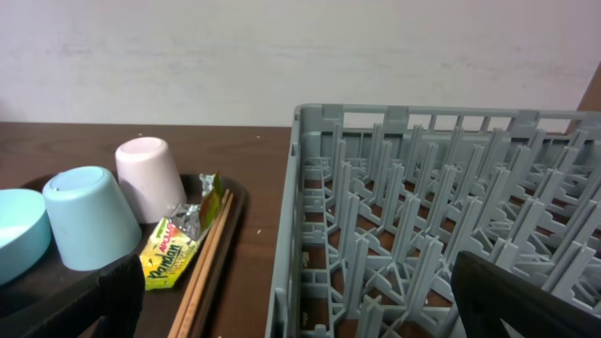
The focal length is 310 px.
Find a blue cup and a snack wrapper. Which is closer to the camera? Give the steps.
Blue cup: pixel (97, 231), depth ≈ 28.6 cm
Snack wrapper: pixel (180, 231), depth ≈ 31.8 cm
Comparison: 28.6 < 31.8
Answer: blue cup
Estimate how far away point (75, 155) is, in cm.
50.4
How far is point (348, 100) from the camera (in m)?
0.585
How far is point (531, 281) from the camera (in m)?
0.274
